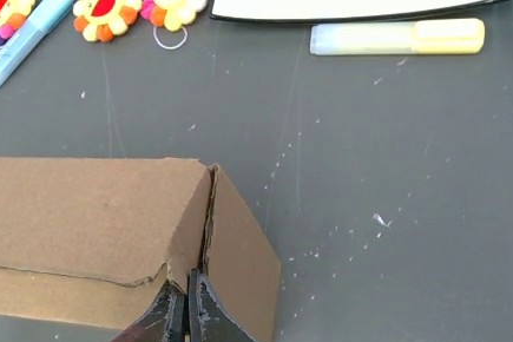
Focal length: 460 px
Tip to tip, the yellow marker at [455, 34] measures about one hundred seventeen millimetres.
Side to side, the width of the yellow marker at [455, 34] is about twenty-two millimetres.
